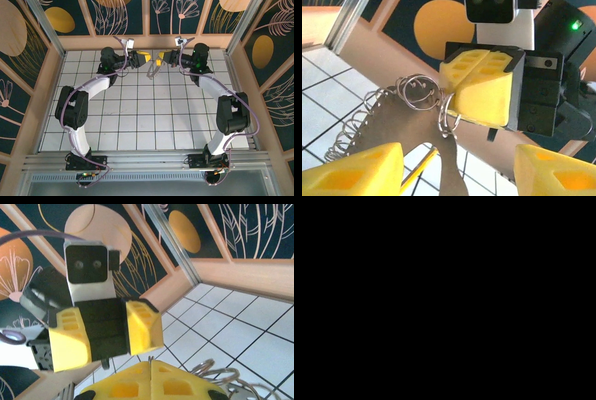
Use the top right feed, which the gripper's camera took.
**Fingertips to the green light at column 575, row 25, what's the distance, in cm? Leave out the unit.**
21.0

